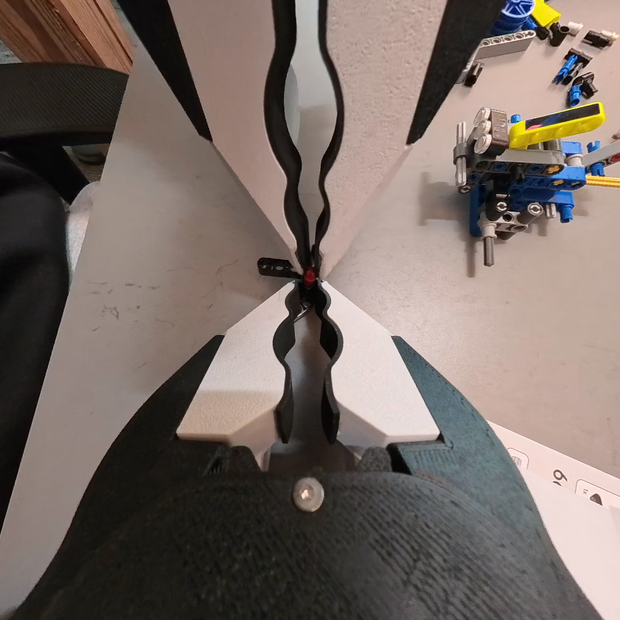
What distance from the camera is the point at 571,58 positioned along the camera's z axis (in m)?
0.186

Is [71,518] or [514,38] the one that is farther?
[514,38]

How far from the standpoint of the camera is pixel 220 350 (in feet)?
0.288

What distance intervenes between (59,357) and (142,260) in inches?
2.80

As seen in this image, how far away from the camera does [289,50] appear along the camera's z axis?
0.071 m

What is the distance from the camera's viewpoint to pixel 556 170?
0.127m

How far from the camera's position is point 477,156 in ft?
0.424

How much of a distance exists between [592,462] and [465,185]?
0.148 metres

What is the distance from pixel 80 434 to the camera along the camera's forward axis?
0.457 ft

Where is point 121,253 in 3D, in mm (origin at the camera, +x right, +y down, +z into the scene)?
(-120, -36, 167)

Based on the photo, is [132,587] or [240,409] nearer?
[132,587]

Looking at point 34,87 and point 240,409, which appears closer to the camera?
point 240,409

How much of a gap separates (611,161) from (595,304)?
76 mm

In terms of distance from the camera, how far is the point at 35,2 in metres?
0.473

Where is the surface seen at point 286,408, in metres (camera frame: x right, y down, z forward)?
(-0.007, 0.027, 0.073)

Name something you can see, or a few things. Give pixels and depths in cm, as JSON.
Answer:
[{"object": "black chair", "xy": [43, 95], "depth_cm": 25.5}, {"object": "light table", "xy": [436, 335], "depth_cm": 14.5}, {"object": "small black beam", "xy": [272, 266], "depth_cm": 14.2}, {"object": "small red pin", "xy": [309, 276], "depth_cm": 13.0}]

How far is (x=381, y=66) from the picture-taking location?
2.50 inches

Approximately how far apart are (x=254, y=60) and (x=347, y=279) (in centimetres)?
10.7
